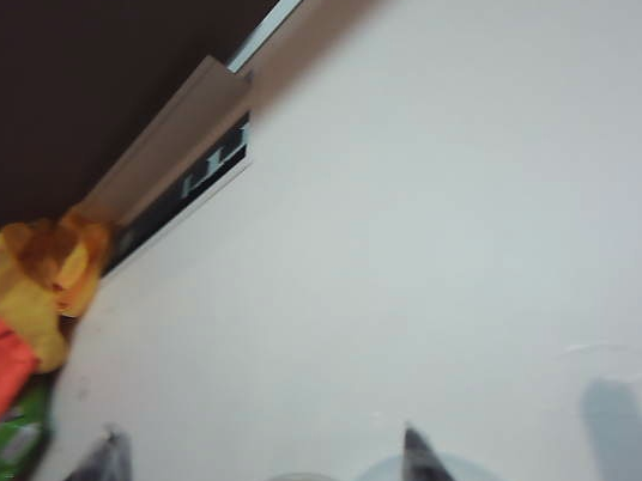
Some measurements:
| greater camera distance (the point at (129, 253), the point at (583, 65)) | the point at (129, 253) |
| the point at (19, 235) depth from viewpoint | 0.74 m |
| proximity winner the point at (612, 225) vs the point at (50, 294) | the point at (612, 225) |
